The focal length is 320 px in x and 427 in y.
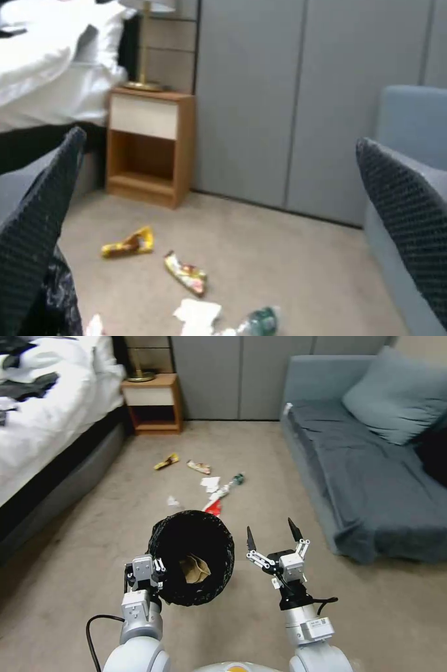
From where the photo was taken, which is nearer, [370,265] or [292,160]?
[370,265]

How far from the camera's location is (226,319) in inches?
34.59

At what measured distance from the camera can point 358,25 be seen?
5.012 feet

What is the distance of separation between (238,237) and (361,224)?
2.219 ft

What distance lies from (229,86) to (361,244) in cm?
84.3

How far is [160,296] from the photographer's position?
3.036 ft

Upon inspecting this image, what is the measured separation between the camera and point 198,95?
172.6 cm

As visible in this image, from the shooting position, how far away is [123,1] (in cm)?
151.8

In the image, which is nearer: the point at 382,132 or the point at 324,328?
the point at 324,328

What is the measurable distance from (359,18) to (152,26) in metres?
1.040

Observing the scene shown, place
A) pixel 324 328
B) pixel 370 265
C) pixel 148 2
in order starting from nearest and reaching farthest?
pixel 324 328
pixel 370 265
pixel 148 2

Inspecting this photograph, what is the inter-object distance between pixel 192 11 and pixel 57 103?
0.805 m

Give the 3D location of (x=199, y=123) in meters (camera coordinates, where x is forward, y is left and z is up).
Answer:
(1.750, 0.141, 0.183)

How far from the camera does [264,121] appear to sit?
1.675 m

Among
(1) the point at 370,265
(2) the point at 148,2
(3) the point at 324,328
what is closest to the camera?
(3) the point at 324,328

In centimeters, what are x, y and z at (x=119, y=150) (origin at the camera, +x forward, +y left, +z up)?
(163.2, 55.2, 6.8)

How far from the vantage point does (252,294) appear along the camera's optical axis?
100.5cm

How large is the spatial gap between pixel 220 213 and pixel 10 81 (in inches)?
38.50

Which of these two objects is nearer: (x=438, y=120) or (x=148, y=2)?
(x=438, y=120)

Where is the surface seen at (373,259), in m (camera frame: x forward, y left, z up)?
(1.340, -0.597, -0.275)

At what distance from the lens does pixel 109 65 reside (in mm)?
1535

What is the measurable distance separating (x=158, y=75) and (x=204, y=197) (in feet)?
1.854

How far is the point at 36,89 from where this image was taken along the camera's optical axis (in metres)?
1.061
